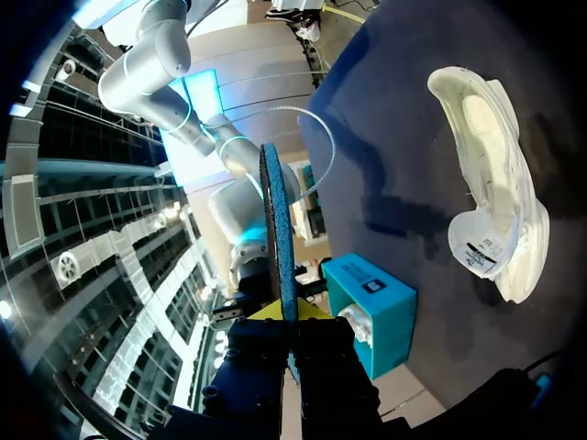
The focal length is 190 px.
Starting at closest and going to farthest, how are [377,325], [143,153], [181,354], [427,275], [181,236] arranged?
[427,275] < [377,325] < [181,354] < [143,153] < [181,236]

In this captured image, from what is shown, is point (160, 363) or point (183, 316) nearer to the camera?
point (160, 363)

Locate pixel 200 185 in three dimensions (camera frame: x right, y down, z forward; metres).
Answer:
(-1.069, -0.455, 2.061)

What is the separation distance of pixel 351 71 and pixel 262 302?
0.542 m

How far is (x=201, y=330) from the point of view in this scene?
534.8cm

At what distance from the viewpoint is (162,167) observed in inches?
195.37

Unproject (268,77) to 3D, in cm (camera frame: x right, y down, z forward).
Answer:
(-27.0, -168.4, 174.3)

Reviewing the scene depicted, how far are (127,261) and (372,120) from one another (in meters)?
4.924

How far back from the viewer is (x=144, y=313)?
3.166 meters

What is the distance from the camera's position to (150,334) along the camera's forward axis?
10.051 feet

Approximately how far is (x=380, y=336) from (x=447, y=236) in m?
0.279

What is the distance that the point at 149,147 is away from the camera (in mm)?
4857

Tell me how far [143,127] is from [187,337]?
22.695 ft

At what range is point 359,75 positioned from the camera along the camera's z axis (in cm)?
35.0

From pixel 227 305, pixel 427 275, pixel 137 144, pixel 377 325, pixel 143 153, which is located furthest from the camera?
pixel 143 153

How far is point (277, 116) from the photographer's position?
1910 mm

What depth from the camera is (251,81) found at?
1711 millimetres

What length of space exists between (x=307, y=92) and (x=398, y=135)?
2093mm

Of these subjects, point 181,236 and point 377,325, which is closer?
point 377,325

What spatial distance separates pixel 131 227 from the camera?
3587 millimetres

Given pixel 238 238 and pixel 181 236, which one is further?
pixel 181 236

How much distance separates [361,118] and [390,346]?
0.603m

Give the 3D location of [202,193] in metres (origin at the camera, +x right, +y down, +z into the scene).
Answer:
(-1.056, -0.361, 2.097)
